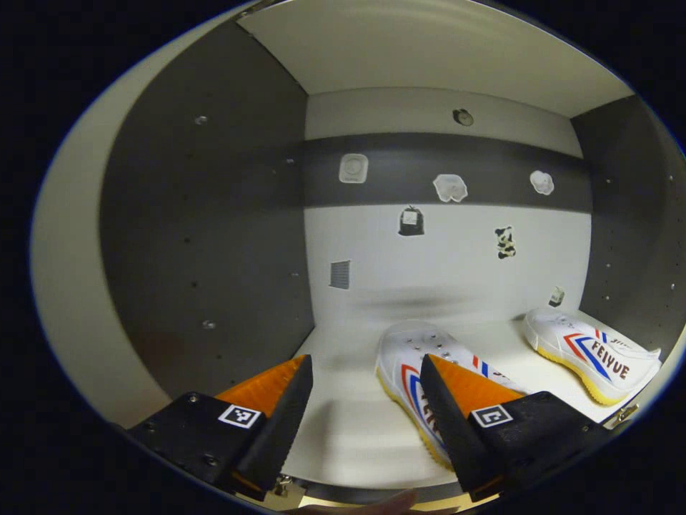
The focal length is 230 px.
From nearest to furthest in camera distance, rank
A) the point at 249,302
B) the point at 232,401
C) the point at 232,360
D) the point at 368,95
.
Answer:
the point at 232,401
the point at 232,360
the point at 249,302
the point at 368,95

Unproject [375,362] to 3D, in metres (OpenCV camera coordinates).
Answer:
(0.035, 0.139, 0.238)

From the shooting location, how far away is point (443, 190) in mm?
261

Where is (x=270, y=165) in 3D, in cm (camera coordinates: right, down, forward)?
(-7.6, -10.5, 20.7)

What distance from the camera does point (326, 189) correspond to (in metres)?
0.30

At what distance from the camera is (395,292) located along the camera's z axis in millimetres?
305

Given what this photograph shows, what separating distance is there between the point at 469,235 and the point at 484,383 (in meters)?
0.23

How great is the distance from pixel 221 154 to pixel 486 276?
1.101 feet

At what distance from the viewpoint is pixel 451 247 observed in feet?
0.90

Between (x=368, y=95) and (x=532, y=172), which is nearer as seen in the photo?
(x=532, y=172)

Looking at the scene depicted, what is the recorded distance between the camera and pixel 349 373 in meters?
0.22

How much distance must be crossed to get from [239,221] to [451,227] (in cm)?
24.5

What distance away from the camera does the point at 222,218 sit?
14.5 centimetres

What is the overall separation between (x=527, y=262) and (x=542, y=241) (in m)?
0.04

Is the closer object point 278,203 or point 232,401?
point 232,401

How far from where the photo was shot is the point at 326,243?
31.5cm

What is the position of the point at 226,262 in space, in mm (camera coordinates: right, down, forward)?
(-85, 4, 150)

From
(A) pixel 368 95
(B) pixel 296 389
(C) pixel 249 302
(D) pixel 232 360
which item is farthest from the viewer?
(A) pixel 368 95

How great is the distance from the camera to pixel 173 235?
10.1 cm

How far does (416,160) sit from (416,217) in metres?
0.09

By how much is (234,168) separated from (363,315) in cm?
27.0

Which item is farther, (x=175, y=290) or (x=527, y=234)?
(x=527, y=234)

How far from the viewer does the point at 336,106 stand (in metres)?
0.27
